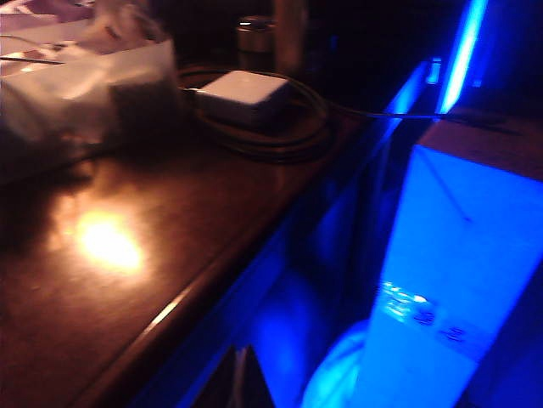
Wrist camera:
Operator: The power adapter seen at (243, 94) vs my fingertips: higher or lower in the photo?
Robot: Higher
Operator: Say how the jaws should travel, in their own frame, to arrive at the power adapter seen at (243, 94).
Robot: 0.033m left, 0.034m down, 0.343m forward
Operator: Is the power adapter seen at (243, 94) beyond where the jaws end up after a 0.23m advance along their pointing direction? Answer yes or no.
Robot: Yes
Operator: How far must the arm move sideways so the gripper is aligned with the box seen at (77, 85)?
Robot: 0.165m left
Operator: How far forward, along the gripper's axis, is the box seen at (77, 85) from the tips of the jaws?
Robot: 0.267m
